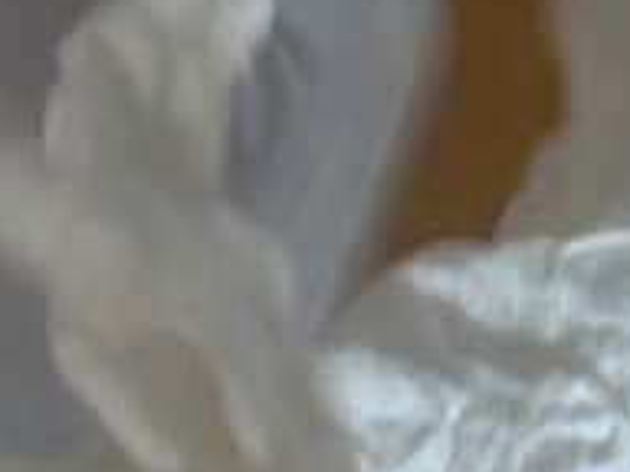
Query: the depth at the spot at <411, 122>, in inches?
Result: 11.5
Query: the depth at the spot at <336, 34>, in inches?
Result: 11.2
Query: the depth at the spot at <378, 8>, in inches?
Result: 11.3
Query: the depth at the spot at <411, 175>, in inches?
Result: 11.6
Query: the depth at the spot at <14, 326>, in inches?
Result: 11.4
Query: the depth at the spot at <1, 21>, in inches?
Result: 10.9
